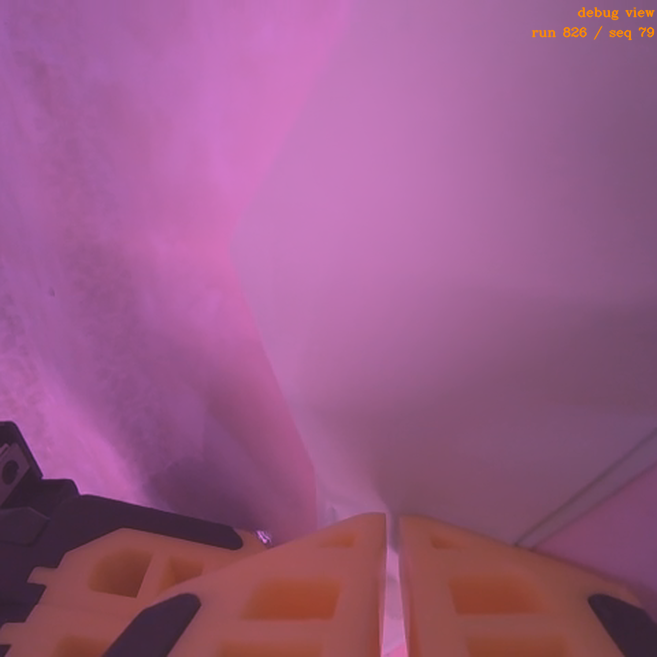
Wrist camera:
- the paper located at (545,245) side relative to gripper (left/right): Right
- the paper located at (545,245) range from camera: 6 centimeters
